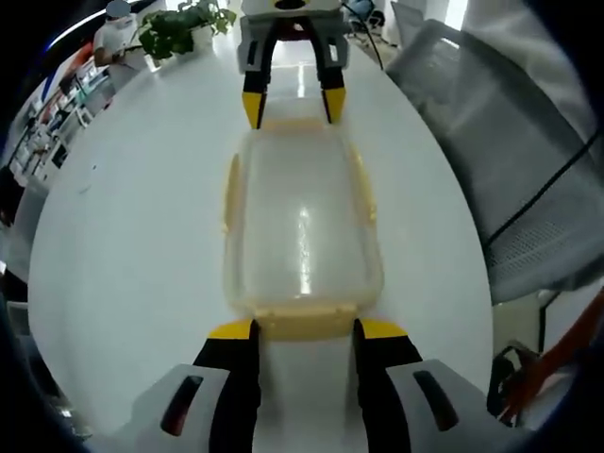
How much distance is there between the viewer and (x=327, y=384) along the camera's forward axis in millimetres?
105

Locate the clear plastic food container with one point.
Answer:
(302, 231)

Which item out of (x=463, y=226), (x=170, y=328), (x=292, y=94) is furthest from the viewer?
(x=292, y=94)

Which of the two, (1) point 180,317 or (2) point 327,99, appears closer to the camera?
(1) point 180,317

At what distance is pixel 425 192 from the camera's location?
16.8 centimetres

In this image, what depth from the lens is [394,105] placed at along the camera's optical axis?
23.3 cm

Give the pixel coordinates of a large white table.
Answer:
(123, 245)

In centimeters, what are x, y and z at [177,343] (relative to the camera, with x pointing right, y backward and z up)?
(-10.1, -11.3, -9.1)

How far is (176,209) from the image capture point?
0.161m

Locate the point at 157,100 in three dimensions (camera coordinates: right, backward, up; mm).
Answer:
(-338, -284, 284)

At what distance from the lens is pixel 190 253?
0.472 ft

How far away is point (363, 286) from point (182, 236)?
0.502ft

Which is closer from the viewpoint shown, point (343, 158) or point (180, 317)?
point (180, 317)

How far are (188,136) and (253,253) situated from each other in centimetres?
19.0

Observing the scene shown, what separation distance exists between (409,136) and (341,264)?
7.08 inches

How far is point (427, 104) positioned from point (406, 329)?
331 mm

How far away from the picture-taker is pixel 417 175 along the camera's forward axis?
6.95 inches

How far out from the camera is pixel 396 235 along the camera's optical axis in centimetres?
15.0

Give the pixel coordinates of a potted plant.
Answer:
(179,26)

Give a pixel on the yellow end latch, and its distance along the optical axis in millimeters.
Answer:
[304,324], 114 millimeters

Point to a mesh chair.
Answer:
(510, 160)

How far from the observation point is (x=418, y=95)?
0.256 metres
